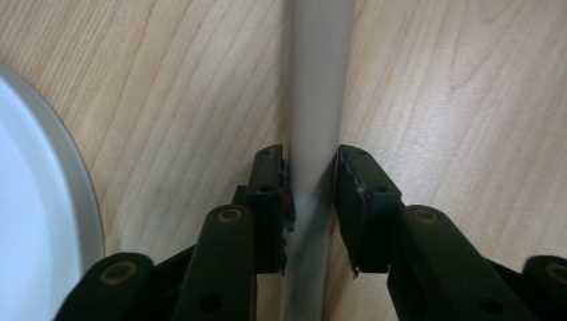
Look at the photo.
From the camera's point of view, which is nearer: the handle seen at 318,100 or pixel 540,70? The handle seen at 318,100
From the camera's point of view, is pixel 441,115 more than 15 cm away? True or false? False
